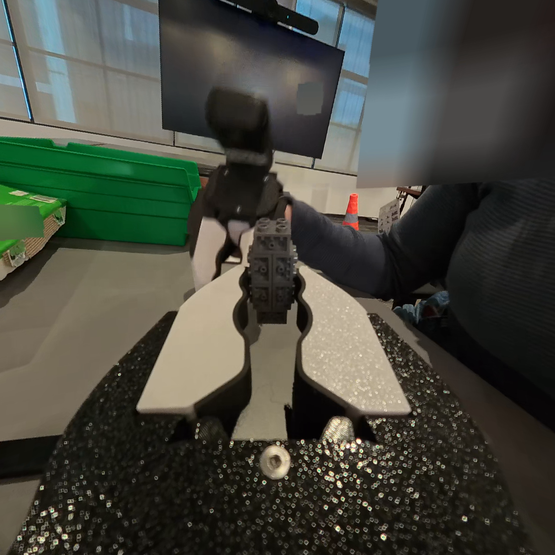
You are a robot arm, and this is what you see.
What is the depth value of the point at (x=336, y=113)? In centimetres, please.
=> about 400.7 cm
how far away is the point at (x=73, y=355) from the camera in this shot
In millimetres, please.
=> about 196 mm
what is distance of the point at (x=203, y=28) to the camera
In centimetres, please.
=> about 208.9 cm
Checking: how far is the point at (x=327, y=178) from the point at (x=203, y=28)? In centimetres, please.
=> about 263.1 cm
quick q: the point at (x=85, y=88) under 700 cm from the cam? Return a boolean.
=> true
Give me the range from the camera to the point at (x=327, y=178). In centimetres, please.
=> about 427.8 cm
